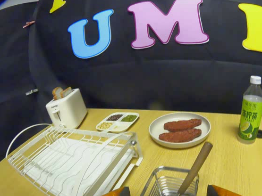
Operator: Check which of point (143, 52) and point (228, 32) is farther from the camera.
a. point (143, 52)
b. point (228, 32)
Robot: a.
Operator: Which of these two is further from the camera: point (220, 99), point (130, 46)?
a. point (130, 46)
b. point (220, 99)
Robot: a.
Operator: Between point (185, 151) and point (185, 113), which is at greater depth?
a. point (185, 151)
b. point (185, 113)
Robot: b.
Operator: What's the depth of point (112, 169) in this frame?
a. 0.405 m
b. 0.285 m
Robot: b.
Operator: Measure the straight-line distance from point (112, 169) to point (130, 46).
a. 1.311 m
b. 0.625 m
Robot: b.
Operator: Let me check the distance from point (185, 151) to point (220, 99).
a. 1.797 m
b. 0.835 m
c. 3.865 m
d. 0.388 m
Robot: d.
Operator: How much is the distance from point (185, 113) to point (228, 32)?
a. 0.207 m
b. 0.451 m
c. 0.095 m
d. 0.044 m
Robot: b.
